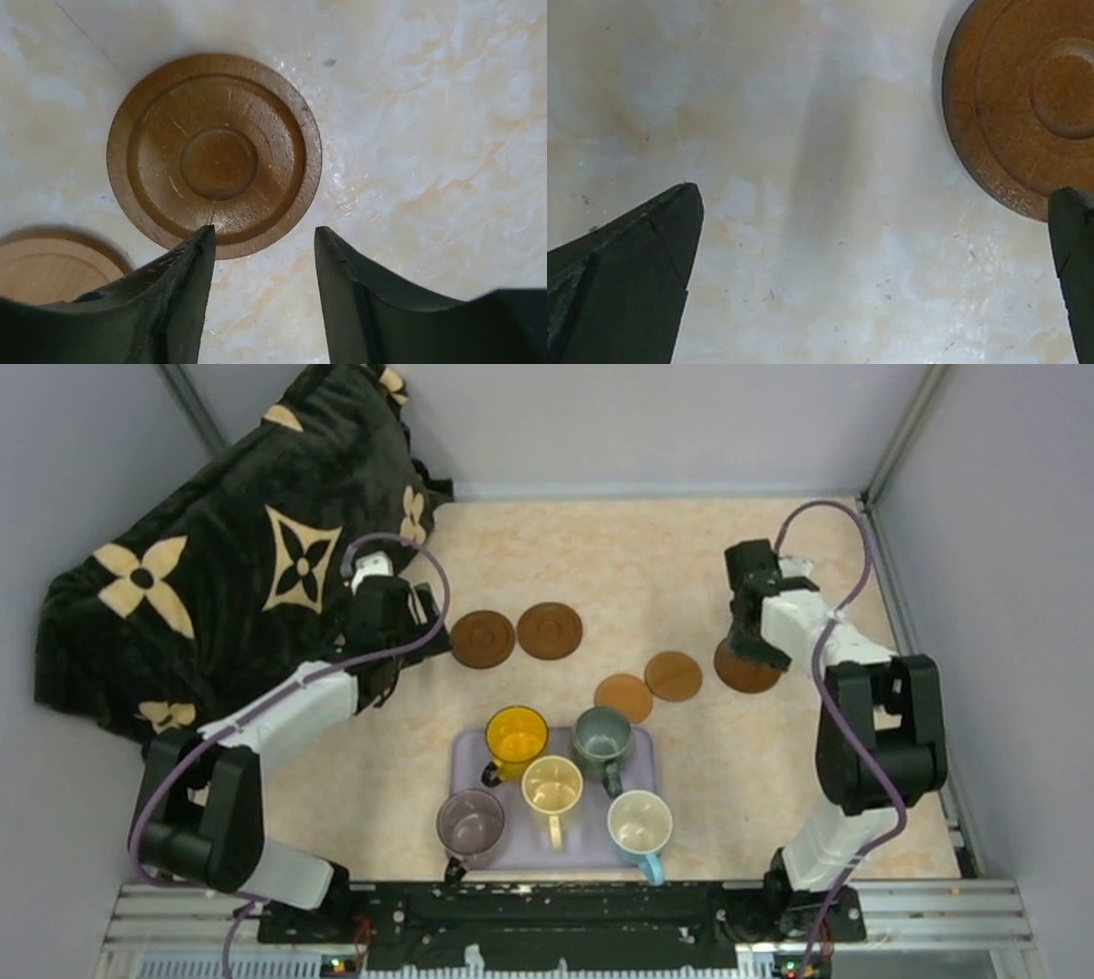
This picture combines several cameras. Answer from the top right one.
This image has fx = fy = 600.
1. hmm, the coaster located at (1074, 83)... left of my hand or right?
From what I can see, right.
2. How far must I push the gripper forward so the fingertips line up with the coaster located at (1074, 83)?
That'd be 8.8 cm.
